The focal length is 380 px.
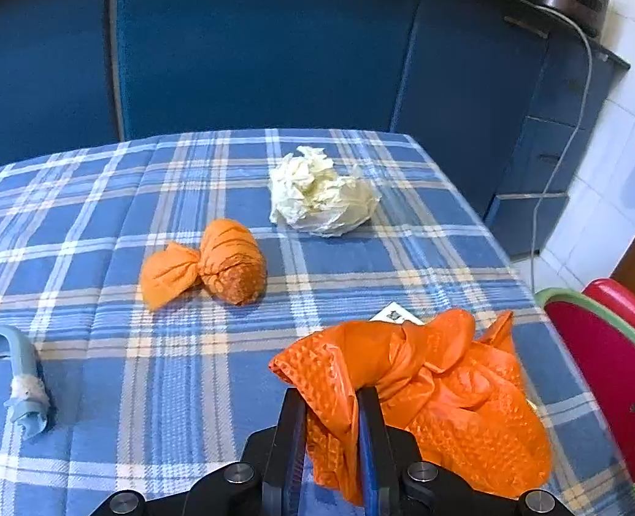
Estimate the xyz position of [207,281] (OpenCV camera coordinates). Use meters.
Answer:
(-0.057, 0.012, 0.192)

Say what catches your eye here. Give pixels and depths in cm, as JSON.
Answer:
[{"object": "checked bench", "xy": [98, 226], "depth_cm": 24.1}]

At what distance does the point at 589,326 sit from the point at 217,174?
1.375 feet

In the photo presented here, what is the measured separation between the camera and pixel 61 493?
0.353 feet

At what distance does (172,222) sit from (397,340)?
0.183 metres

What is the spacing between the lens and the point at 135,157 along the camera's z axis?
0.322 m

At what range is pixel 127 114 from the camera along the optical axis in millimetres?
475

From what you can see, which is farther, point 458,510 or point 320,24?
point 320,24

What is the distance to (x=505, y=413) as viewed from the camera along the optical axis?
0.117 meters

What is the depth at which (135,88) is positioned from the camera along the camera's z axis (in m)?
0.459

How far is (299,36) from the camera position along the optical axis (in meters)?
0.503

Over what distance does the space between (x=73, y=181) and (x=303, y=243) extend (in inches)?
8.93

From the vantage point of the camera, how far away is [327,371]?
0.379 feet

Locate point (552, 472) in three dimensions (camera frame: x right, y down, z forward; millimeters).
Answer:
(112, 99, 133)

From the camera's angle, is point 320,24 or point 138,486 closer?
point 138,486

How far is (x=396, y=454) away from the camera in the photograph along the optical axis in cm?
8.3

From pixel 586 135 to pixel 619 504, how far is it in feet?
3.802

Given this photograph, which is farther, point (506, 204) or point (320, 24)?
point (506, 204)
